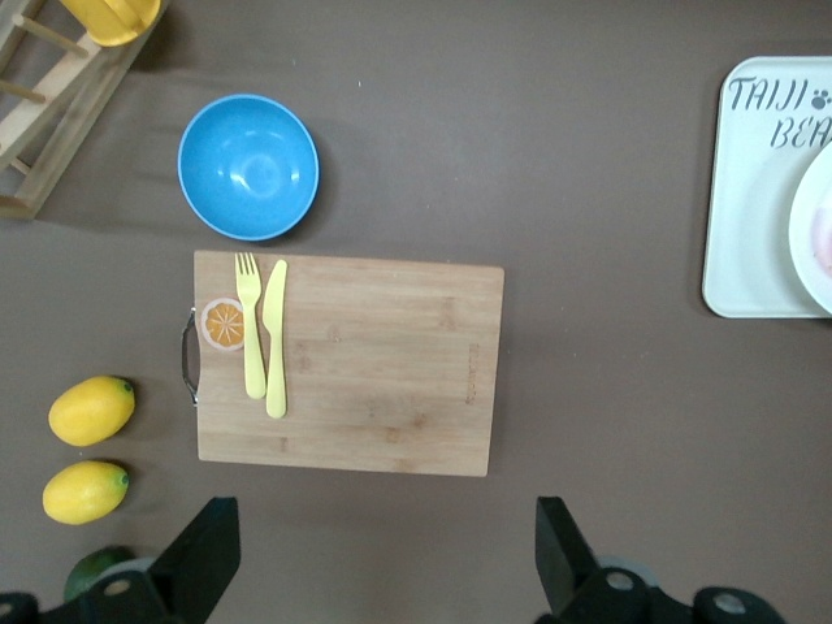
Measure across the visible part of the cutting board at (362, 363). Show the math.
True span ≈ 32.4 cm
Edge pixels: (200, 354), (496, 372)
Span in pixels = √((496 − 200)² + (372 − 354)²) = 297 px
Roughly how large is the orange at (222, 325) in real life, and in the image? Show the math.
True span ≈ 5.7 cm
Edge pixels: (222, 298), (222, 350)
Span in pixels = 350 − 298 = 52 px
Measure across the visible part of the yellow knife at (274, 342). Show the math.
True span ≈ 16.7 cm
Edge pixels: (274, 265), (274, 417)
Span in pixels = 417 − 265 = 152 px
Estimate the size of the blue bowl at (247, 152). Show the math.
True span ≈ 13.4 cm
Edge pixels: (196, 115), (300, 219)
Span in pixels = √((300 − 196)² + (219 − 115)²) = 147 px
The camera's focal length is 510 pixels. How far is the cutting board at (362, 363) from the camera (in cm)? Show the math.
Distance from the camera = focal length × true span / span in pixels = 510 × 32.4 / 297 = 55.6 cm
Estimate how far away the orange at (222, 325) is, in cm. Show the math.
Distance from the camera = focal length × true span / span in pixels = 510 × 5.7 / 52 = 55.9 cm
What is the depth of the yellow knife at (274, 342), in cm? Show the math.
Distance from the camera = focal length × true span / span in pixels = 510 × 16.7 / 152 = 56.0 cm
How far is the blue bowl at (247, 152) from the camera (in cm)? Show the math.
Distance from the camera = focal length × true span / span in pixels = 510 × 13.4 / 147 = 46.5 cm
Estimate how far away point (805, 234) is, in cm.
54.0
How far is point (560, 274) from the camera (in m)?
0.548
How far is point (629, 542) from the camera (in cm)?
60.2
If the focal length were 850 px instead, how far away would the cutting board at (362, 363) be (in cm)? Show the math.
Distance from the camera = focal length × true span / span in pixels = 850 × 32.4 / 297 = 92.7 cm
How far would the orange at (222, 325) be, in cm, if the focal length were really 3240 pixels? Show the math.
Distance from the camera = focal length × true span / span in pixels = 3240 × 5.7 / 52 = 355.2 cm
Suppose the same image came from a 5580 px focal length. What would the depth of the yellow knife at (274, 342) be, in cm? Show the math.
Distance from the camera = focal length × true span / span in pixels = 5580 × 16.7 / 152 = 613.1 cm
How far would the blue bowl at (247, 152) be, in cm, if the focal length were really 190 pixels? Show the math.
Distance from the camera = focal length × true span / span in pixels = 190 × 13.4 / 147 = 17.3 cm
